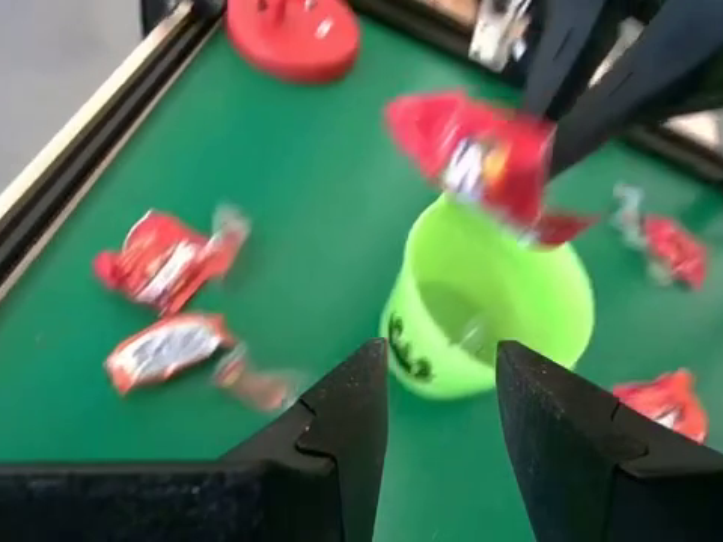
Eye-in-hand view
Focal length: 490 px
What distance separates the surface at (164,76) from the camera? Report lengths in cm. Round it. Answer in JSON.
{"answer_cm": 48}
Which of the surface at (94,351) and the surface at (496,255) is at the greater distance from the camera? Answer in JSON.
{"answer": "surface at (496,255)"}
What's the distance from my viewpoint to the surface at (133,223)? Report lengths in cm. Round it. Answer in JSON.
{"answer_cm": 41}
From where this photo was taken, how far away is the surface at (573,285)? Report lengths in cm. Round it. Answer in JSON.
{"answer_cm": 36}
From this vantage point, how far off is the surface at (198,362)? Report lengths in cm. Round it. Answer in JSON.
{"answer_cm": 36}
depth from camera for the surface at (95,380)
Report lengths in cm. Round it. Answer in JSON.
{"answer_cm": 35}
